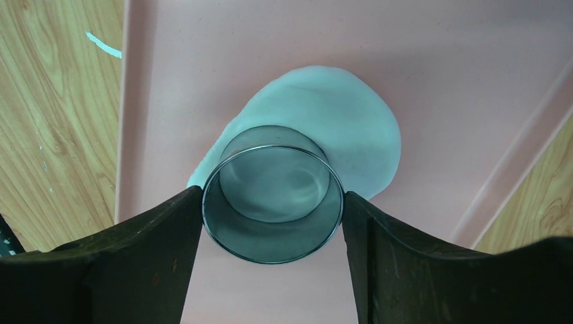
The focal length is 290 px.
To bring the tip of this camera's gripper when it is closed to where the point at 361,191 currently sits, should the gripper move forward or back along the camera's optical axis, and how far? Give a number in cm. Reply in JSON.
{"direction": "forward", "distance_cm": 2.4}

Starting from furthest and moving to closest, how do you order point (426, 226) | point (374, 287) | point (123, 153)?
point (426, 226) → point (123, 153) → point (374, 287)

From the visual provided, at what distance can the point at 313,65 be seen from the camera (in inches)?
5.81

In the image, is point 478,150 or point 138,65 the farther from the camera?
point 478,150

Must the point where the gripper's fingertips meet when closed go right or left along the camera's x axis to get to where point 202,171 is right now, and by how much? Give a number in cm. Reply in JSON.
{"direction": "left", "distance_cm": 4.2}

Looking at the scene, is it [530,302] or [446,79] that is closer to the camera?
[530,302]

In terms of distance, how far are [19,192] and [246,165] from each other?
0.473ft

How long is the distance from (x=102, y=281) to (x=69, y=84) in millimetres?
128

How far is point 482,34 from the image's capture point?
0.142m

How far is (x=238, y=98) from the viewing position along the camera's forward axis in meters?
0.155

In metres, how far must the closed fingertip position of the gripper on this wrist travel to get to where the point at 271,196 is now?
0.021

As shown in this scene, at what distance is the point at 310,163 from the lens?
6.29 inches

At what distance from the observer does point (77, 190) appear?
0.581ft

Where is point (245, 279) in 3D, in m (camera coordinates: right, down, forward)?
(-0.028, 0.088, 0.213)

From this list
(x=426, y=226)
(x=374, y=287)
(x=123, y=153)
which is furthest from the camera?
(x=426, y=226)

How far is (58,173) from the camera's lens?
6.77 inches

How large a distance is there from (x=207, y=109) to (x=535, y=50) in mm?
172

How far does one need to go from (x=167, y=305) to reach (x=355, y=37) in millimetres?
142

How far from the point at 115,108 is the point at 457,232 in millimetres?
227

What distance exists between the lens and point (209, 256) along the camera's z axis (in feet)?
0.664

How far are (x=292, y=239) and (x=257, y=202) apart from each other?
30 mm

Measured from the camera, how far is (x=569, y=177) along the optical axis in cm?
18.1

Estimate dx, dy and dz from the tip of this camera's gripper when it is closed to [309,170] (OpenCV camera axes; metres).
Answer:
(0.021, -0.012, 0.012)

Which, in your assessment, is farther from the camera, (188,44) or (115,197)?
(115,197)

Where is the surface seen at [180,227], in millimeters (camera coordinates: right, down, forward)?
(-41, 27, 116)

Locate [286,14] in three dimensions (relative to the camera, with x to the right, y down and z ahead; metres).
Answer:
(0.002, -0.070, 0.138)

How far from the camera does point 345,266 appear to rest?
0.209m
